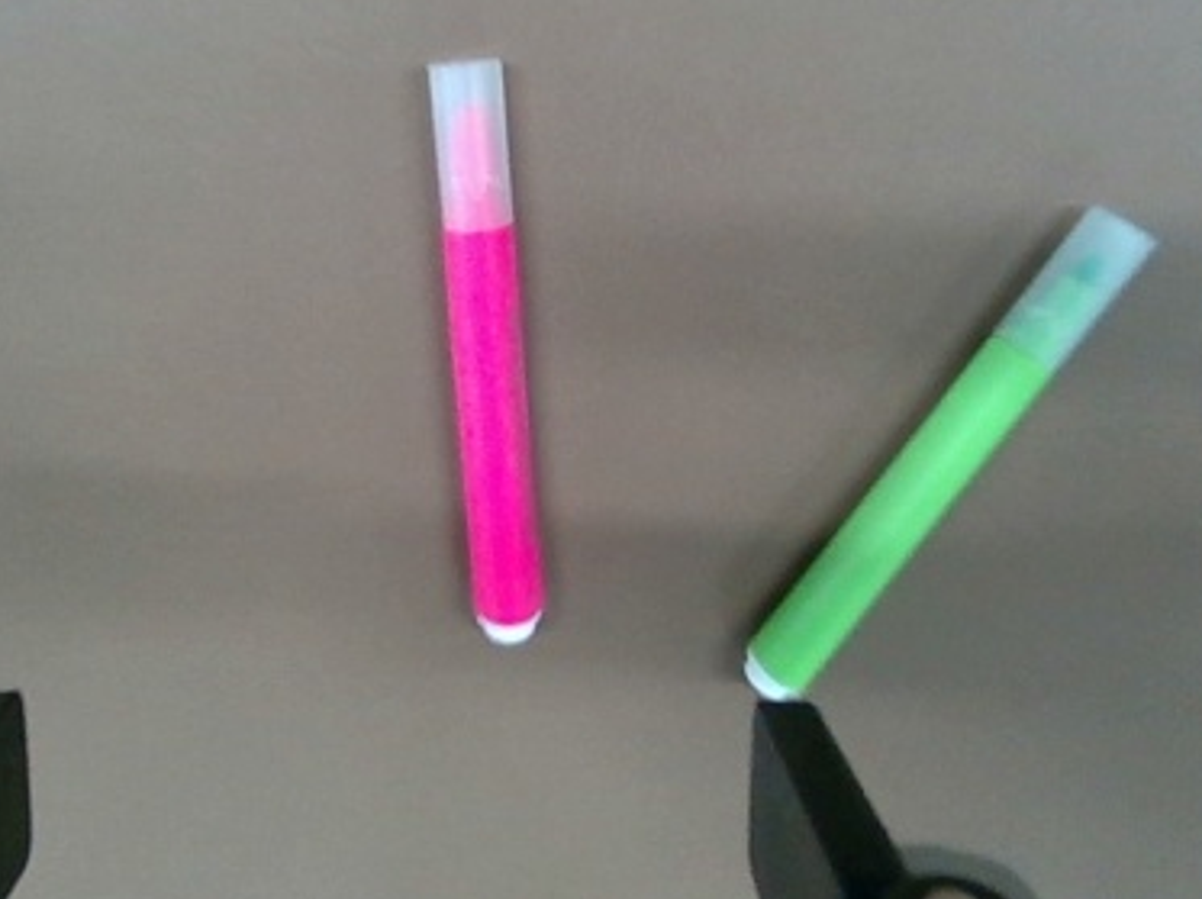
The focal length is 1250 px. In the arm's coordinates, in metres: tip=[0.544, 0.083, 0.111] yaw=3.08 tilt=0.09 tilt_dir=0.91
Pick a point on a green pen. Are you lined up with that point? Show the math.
Green pen: pixel (1097, 259)
Spot straight below the gripper: (457, 444)
Error right in the image ≈ 0.139 m
Error up in the image ≈ 0.042 m
Image right, in the arm's axes = (cos(yaw), sin(yaw)) = (cos(3.08), sin(3.08)) = (-0.998, 0.062)
Image up, in the arm's axes = (-sin(yaw), cos(yaw)) = (-0.062, -0.998)
Move = error right * image right + error up * image up = 0.139 * (-0.998, 0.062) + 0.042 * (-0.062, -0.998) = (-0.141, -0.033) m
Goal = tip + move = (0.544, 0.083) + (-0.141, -0.033) = (0.403, 0.050) m
Distance to move = sqrt((-0.141)^2 + (-0.033)^2) = 0.145 m
Lined up (within 0.02 m)? 0.145 >= 0.02, so no
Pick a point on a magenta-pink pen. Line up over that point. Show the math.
Magenta-pink pen: pixel (481, 249)
Spot straight below the gripper: (457, 444)
Error right in the image ≈ 0.006 m
Error up in the image ≈ 0.044 m
Image right, in the arm's axes = (cos(yaw), sin(yaw)) = (cos(3.08), sin(3.08)) = (-0.998, 0.062)
Image up, in the arm's axes = (-sin(yaw), cos(yaw)) = (-0.062, -0.998)
Move = error right * image right + error up * image up = 0.006 * (-0.998, 0.062) + 0.044 * (-0.062, -0.998) = (-0.009, -0.044) m
Goal = tip + move = (0.544, 0.083) + (-0.009, -0.044) = (0.535, 0.039) m
Distance to move = sqrt((-0.009)^2 + (-0.044)^2) = 0.045 m
Lined up to begin with (within 0.02 m)? 0.045 >= 0.02, so no
